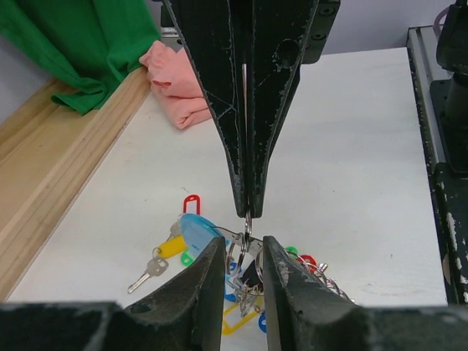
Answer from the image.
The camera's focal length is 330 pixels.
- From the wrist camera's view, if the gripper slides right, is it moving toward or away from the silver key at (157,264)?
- Away from.
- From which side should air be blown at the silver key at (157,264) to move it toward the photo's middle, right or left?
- Left.
